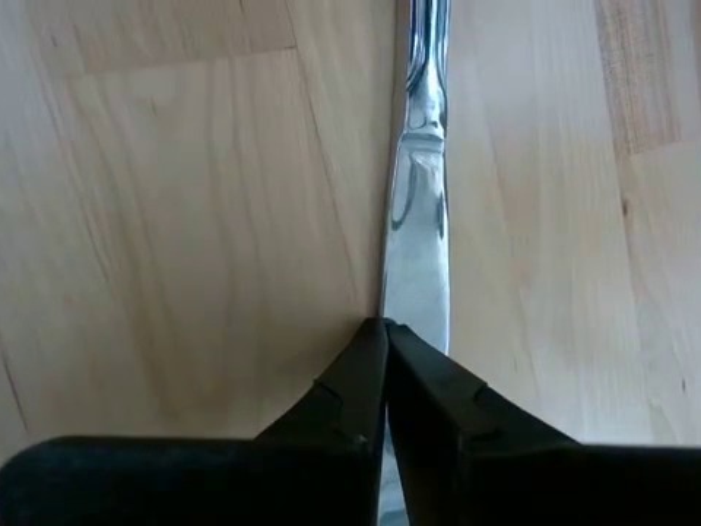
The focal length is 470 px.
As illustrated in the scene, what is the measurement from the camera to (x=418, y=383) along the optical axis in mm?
76

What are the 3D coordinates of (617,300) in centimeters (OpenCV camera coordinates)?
(7.9, 1.1, 14.5)

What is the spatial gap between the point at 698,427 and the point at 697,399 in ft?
0.04

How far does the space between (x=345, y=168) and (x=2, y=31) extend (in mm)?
61

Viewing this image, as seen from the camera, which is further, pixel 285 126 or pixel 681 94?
pixel 681 94

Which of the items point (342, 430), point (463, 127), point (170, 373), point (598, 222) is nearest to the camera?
point (342, 430)

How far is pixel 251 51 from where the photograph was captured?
0.281 ft

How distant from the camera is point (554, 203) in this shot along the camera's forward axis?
12.8 cm

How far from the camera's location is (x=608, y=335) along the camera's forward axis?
0.14 m

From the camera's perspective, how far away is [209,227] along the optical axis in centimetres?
8.5

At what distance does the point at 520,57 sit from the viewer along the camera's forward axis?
0.12m

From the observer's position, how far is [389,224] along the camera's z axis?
103 mm

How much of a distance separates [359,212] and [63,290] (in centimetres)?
5.7

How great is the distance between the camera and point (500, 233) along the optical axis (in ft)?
0.39

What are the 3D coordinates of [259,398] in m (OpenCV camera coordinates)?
(-0.018, 0.027, 0.092)

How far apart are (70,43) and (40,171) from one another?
21mm

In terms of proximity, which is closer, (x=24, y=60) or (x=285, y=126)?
(x=24, y=60)

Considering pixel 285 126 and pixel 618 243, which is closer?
pixel 285 126

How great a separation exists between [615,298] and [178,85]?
0.13 m

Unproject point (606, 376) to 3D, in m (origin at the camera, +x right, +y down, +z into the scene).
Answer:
(0.077, 0.034, 0.146)

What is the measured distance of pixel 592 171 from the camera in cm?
13.4

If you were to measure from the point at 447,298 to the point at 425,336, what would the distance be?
1.0 cm

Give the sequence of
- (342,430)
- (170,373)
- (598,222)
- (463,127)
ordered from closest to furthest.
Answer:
(342,430) < (170,373) < (463,127) < (598,222)
